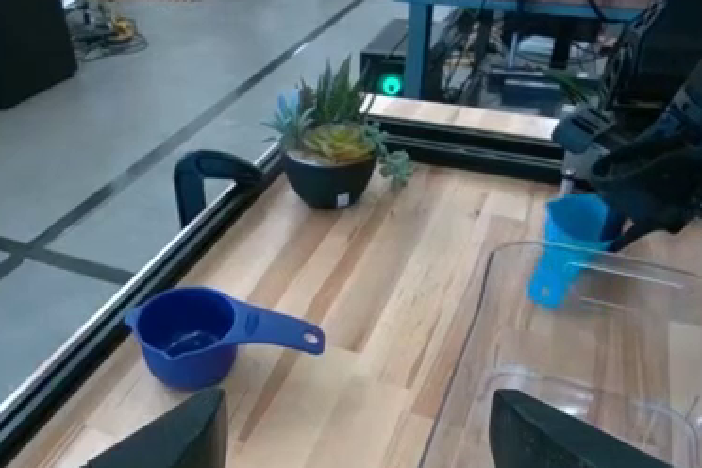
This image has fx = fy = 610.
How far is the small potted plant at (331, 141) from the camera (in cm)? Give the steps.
Actual size ≈ 12.5 cm
Opposite edges: (298, 87), (362, 191)
Size in the image = √((362 - 298)² + (191 - 87)²) = 122 px
Distance = focal length · actual size / size in the image = 610 · 12.5 / 122 = 62.5 cm
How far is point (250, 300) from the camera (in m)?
0.537
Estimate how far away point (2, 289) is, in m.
2.039
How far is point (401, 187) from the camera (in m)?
0.686
